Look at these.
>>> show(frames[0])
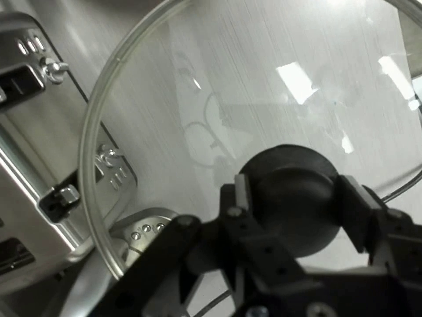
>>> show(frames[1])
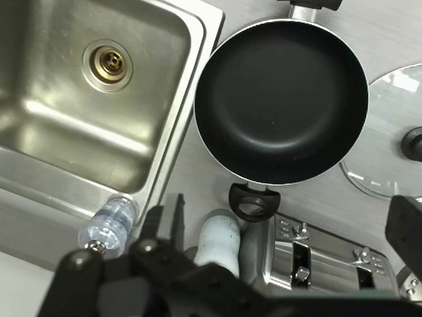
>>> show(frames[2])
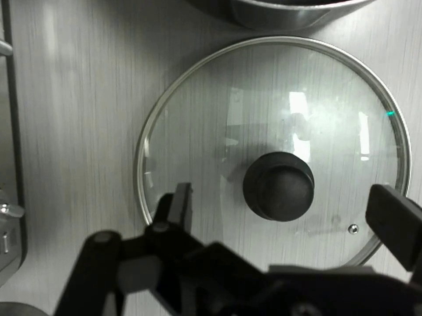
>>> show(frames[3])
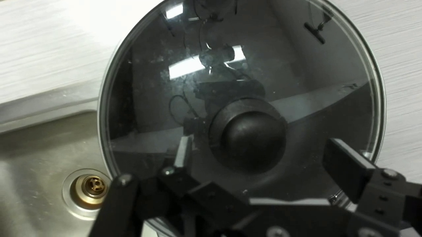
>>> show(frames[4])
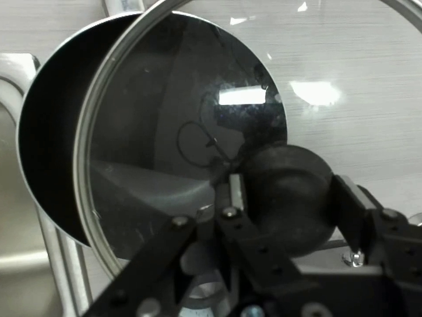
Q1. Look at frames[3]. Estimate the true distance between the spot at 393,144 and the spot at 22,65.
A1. 51.1 centimetres.

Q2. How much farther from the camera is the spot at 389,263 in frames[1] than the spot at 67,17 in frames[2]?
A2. 40.9 centimetres.

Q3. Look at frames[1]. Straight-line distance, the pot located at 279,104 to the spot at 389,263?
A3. 36.9 centimetres.

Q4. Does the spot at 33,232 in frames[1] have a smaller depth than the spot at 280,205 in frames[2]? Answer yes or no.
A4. No.

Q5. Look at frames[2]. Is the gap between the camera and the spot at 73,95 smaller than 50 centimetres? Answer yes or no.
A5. Yes.

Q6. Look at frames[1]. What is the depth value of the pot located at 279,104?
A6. 64.5 centimetres.

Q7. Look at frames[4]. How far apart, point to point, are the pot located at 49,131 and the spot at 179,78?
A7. 22.3 centimetres.

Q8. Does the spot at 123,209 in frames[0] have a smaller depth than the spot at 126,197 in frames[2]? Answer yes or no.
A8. No.

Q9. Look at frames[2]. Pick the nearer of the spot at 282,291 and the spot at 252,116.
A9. The spot at 282,291.

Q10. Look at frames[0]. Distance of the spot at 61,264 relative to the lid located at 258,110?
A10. 31.3 centimetres.

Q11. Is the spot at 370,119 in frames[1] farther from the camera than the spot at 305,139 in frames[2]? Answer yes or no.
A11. Yes.

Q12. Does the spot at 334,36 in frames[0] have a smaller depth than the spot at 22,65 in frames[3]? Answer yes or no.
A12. No.

